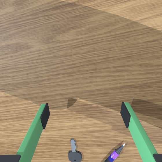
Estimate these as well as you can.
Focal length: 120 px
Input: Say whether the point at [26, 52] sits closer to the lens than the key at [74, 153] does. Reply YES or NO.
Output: YES.
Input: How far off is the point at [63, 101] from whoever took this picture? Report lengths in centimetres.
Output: The distance between the lens and the point at [63, 101] is 17.3cm.
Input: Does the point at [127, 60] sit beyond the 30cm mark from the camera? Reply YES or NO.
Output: NO.
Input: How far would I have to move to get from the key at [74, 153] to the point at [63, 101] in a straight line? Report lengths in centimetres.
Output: The distance separating the key at [74, 153] and the point at [63, 101] is roughly 9.7cm.
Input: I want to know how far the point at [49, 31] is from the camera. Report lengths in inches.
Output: The depth of the point at [49, 31] is 5.7in.
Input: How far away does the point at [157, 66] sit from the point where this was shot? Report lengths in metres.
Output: The z-distance from the camera to the point at [157, 66] is 0.141m.
